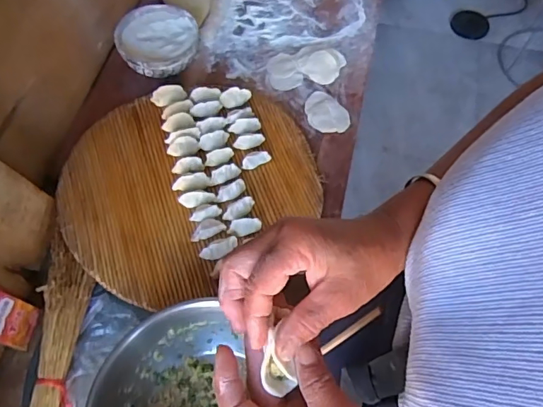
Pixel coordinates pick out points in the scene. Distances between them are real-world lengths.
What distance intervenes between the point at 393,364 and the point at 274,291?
15.5 cm

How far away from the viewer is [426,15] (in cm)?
178.0

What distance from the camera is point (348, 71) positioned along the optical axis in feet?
2.90

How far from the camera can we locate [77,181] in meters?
0.74

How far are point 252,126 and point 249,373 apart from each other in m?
0.53

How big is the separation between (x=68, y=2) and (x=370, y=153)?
966mm

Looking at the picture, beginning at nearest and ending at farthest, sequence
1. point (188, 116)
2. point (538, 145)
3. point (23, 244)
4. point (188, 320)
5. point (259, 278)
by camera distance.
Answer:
point (538, 145) < point (259, 278) < point (188, 320) < point (23, 244) < point (188, 116)

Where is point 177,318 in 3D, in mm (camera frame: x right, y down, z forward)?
(-118, 145, 599)

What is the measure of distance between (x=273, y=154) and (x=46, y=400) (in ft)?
1.56

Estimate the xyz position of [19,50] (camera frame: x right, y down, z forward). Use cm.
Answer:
(-38.8, -23.5, 72.7)

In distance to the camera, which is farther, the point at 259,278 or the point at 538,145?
the point at 259,278

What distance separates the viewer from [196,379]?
2.111ft

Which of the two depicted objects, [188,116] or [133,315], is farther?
[188,116]

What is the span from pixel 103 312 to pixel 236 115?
37.0 centimetres

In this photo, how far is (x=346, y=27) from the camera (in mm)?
941

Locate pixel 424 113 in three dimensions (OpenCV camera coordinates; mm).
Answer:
(525, -309, 1639)

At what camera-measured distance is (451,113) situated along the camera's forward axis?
1.66 meters

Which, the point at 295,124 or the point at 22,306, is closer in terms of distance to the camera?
the point at 22,306

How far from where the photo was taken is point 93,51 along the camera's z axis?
87.3 centimetres

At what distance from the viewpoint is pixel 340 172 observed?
2.529 feet

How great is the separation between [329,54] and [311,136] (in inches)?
7.32

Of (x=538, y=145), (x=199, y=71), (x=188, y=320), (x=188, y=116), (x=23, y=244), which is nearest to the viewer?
(x=538, y=145)

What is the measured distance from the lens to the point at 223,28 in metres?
0.94
